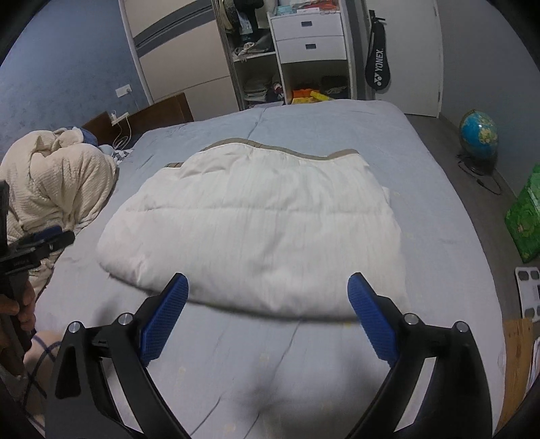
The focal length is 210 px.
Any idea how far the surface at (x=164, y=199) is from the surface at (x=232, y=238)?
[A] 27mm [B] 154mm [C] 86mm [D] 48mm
[B]
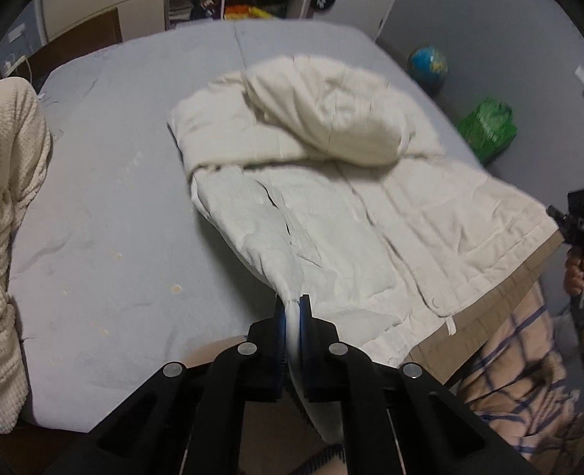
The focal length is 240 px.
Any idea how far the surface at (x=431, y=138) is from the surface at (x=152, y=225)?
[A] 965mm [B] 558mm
[B]
